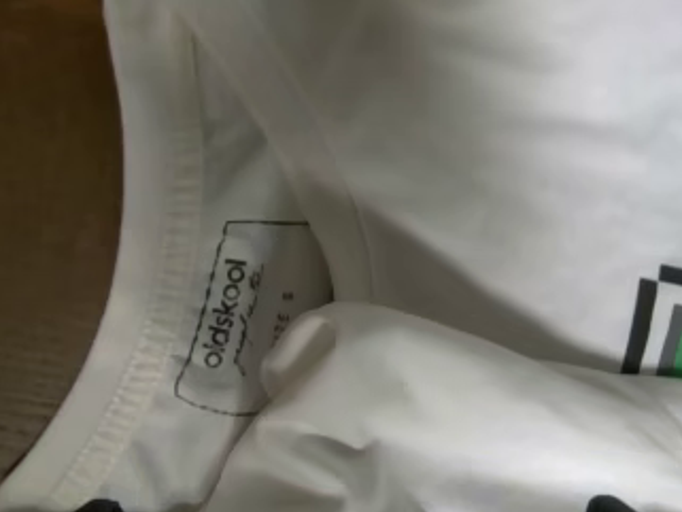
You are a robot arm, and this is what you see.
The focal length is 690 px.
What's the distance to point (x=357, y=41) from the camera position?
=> 21.2 cm, roughly.
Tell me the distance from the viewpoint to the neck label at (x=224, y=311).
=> That's 20.5 cm.
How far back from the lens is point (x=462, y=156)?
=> Roughly 21.9 cm.
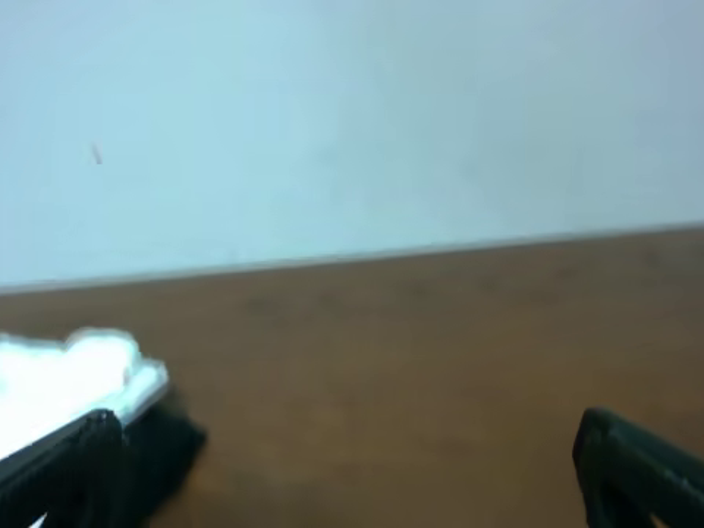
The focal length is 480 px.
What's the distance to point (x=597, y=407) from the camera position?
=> 40.7 cm, roughly.
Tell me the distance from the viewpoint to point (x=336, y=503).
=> That's 33.0 cm.
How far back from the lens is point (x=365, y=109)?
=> Roughly 59.4 cm.
